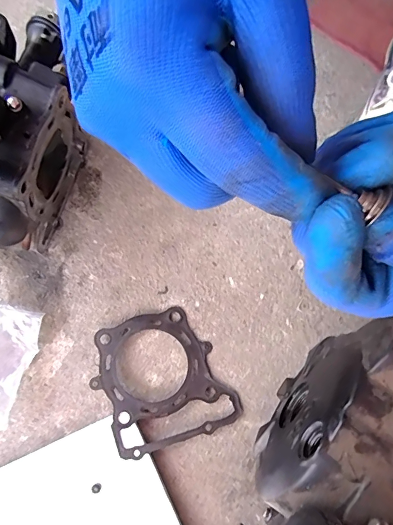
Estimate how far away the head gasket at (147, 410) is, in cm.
41.1
